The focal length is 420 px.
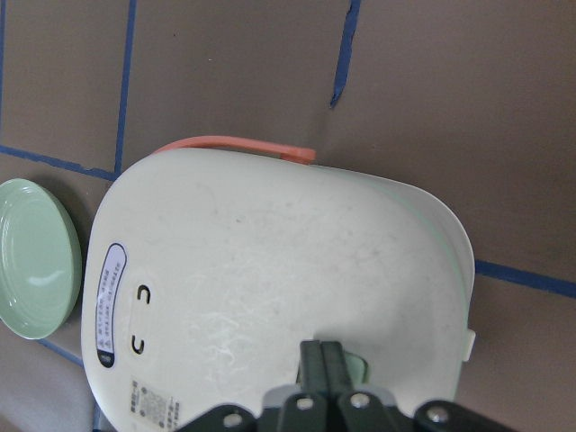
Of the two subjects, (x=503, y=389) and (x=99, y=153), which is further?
(x=99, y=153)

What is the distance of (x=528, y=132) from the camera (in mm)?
278

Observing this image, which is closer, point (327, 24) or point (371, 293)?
point (371, 293)

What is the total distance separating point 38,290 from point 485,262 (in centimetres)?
53.2

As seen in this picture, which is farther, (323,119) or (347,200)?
(323,119)

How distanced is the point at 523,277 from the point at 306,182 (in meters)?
0.203

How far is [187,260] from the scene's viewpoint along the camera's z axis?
0.586 ft

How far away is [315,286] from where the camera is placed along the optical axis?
15.4 cm

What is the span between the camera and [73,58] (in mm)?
480

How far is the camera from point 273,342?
0.533 feet

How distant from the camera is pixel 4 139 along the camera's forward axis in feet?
1.822

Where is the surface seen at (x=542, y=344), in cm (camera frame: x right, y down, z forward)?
(17.1, 9.0, 28.4)

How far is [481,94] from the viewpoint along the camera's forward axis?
0.289 meters

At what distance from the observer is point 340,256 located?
0.495 feet

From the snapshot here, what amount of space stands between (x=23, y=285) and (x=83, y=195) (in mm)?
174

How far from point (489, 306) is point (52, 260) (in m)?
0.495

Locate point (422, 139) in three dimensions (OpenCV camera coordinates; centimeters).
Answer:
(9.6, -5.5, 31.0)

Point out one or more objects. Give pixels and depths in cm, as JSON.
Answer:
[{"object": "button", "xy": [358, 367], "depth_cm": 14.8}]
